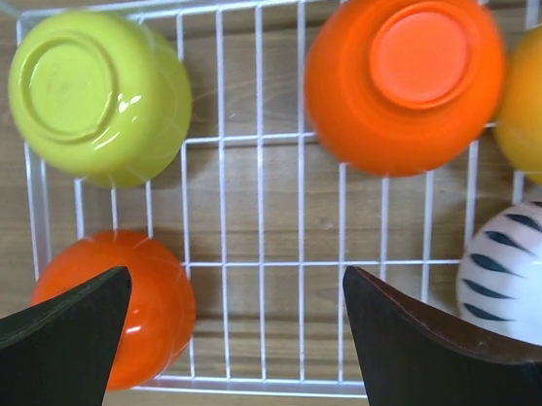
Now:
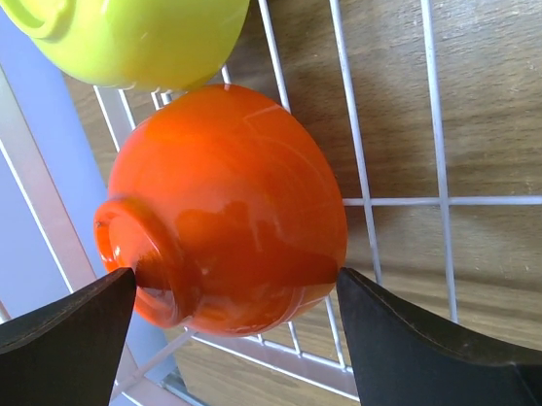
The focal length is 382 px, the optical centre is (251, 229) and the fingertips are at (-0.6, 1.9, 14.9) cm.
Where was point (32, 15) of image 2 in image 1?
[49, 124]
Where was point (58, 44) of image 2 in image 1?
[63, 147]
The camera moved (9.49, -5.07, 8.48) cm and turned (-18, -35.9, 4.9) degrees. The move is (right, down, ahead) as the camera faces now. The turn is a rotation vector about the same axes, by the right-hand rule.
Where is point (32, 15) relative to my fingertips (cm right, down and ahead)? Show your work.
Match in image 1: (49, 124)
Lens distortion: small
With the camera's turn undone = (49, 124) rotated by (18, 35.9, -4.9) degrees = (284, 7)
Parallax in x = 284 - 32 = 252 px
Pixels from centre = 284 - 251 = 33 px
Depth = (focal length × move right - pixels from centre × move ahead) / parallax = (382 × 9.49 - 33 × 8.48) / 252 = (3625.18 - 279.84) / 252 = 3345.34 / 252 = 13.3 cm
Right of the camera ≈ -7.7 cm
Down from the camera ≈ -7.6 cm
From the fingertips = (right, down, depth) - fingertips = (-7.7, -7.6, 13.3) - (-0.6, 1.9, 14.9) = (-7.1, -9.5, -1.6) cm
Between the fingers? no
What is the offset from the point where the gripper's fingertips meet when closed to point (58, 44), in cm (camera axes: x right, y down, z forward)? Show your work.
Match in image 1: (63, 147)
Lens distortion: small
With the camera's turn undone = (63, 147) rotated by (18, 35.9, -4.9) degrees = (300, 28)
Parallax in x = 300 - 58 = 242 px
Pixels from centre = 300 - 251 = 49 px
Depth = (focal length × move right - pixels from centre × move ahead) / parallax = (382 × 9.49 - 49 × 8.48) / 242 = (3625.18 - 415.52) / 242 = 3209.66 / 242 = 13.3 cm
Right of the camera = (x - centre x) × depth / focal length = (58 - 251) × 13.3 / 382 = -6.7 cm
Down from the camera = (y - centre y) × depth / focal length = (44 - 229) × 13.3 / 382 = -6.4 cm
From the fingertips = (right, down, depth) - fingertips = (-6.7, -6.4, 13.3) - (-0.6, 1.9, 14.9) = (-6.1, -8.3, -1.6) cm
Between the fingers? no
